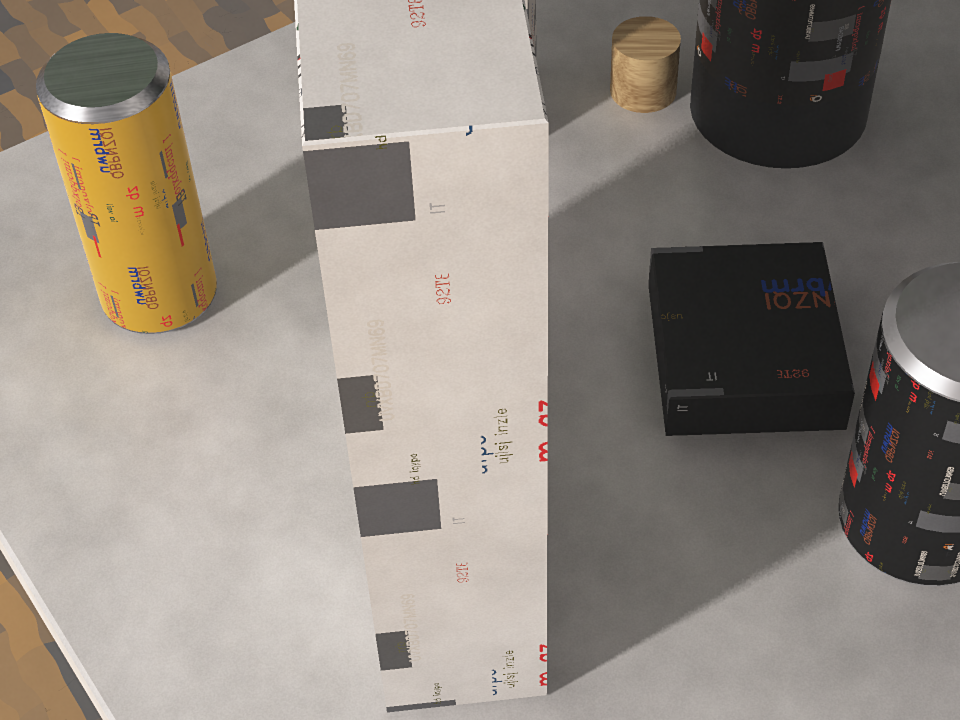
lens-to-point at (221,614) distance = 65.7 centimeters.
farthest of the box at (437,327) and the can at (129,180) = The can.
closer to viewer the point at (898,404) vs the cylinder at (644,64) = The point at (898,404).
the point at (42,699) z distance from camera = 147.2 centimeters.
the point at (525,563) observed depth = 55.9 centimeters.
the point at (242,32) vs the point at (456,685) nearer = The point at (456,685).
